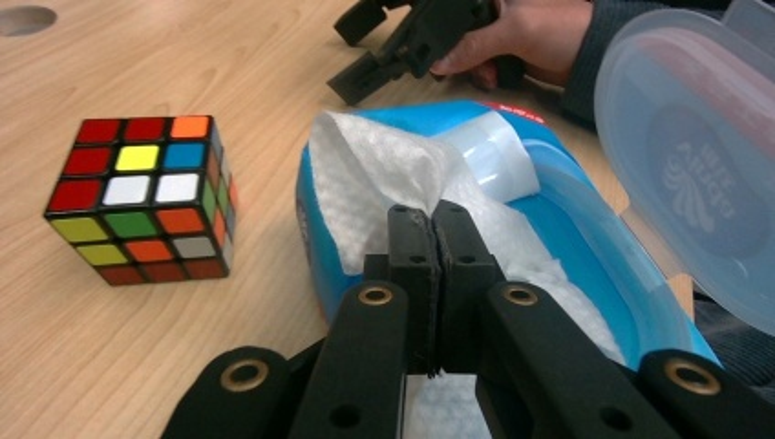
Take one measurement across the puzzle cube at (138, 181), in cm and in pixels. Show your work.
Real span ~ 7.5 cm
Edge pixels: (136, 119), (142, 282)
Apparent span = sqrt((142 - 136)**2 + (282 - 119)**2) = 163 px
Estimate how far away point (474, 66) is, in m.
0.30
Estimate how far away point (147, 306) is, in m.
0.18
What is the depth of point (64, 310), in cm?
18.0
